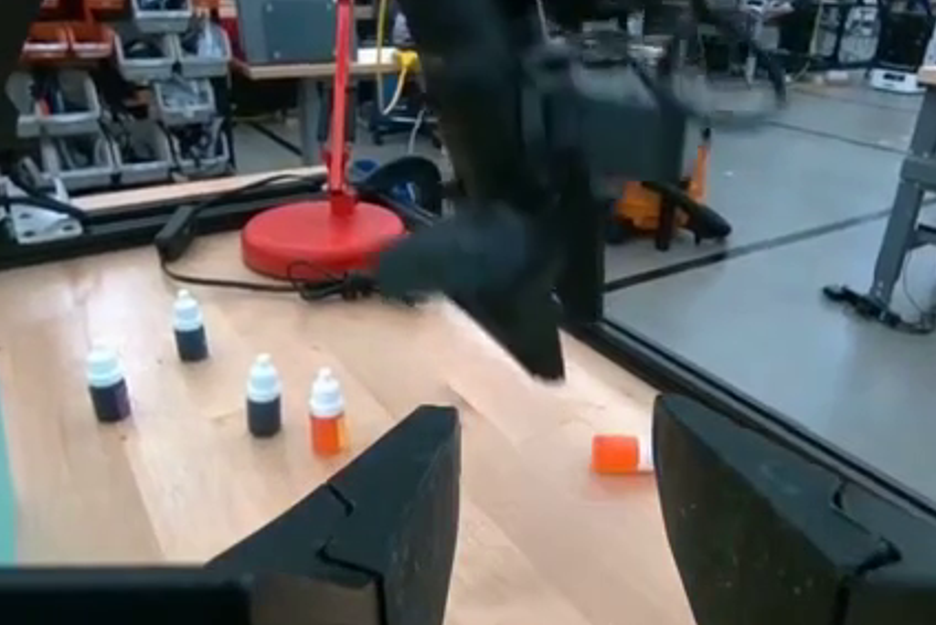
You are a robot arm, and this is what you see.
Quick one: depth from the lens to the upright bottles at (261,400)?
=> 39.7 cm
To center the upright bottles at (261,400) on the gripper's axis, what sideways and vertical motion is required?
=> left by 13.8 cm; down by 13.6 cm
